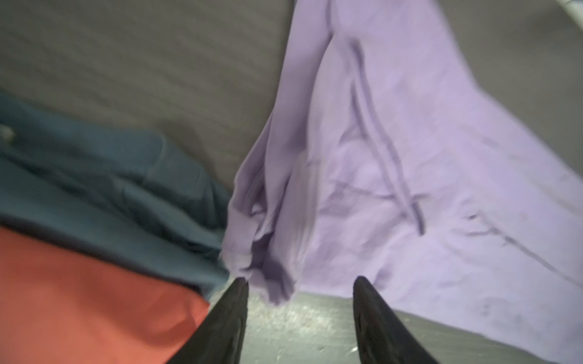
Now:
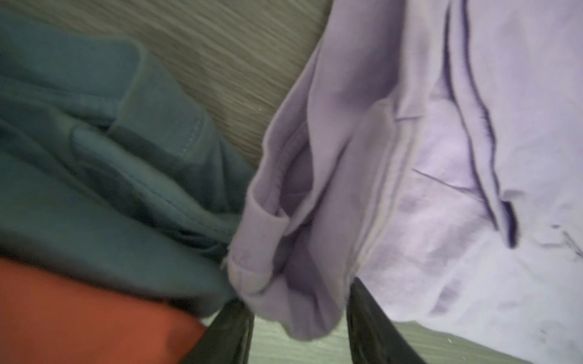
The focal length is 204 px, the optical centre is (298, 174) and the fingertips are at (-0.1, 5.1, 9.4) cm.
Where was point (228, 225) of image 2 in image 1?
[219, 237]
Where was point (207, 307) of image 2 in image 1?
[207, 290]
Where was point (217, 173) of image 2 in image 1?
[210, 203]
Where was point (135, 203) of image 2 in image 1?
[160, 227]
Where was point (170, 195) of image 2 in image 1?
[181, 220]
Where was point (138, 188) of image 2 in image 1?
[162, 218]
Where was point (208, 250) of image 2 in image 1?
[206, 254]
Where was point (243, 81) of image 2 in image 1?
[225, 142]
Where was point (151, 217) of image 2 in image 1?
[170, 235]
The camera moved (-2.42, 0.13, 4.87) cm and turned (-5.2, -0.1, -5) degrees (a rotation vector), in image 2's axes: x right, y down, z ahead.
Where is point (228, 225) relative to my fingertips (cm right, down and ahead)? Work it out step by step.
In image 1: (219, 237)
Lens distortion: small, but non-square pixels can throw off triangulation
Depth ≈ 8.0 cm
Right of the camera = (x - centre x) * depth / focal length = (228 - 298) * 8.0 / 204 = -2.7 cm
Down from the camera = (y - centre y) * depth / focal length = (225 - 174) * 8.0 / 204 = 2.0 cm
From the fingertips = (right, down, depth) - fingertips = (-2.7, 2.0, 8.0) - (-0.1, 5.1, 9.4) = (-2.6, -3.1, -1.4) cm
Would closing now pinch that exact spot? no
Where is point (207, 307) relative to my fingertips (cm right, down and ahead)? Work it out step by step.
In image 1: (207, 290)
Lens distortion: small
Corrected for the turn = (207, 290) rotated by (5.2, 0.1, 5) degrees = (203, 259)
Shift in y = 259 - 307 = -48 px
Pixels from centre = 259 - 174 = 85 px
Depth = (focal length * move down - pixels from centre * move ahead) / shift = (204 * 0.13 - 85 * 4.87) / (-48) = (26.52 - 413.95) / (-48) = -387.43 / (-48) = 8.1 cm
Right of the camera ≈ -3.7 cm
Down from the camera ≈ 5.0 cm
From the fingertips = (right, down, depth) - fingertips = (-3.7, 5.0, 8.1) - (-0.1, 5.1, 9.4) = (-3.6, -0.1, -1.3) cm
Would closing now pinch that exact spot? maybe
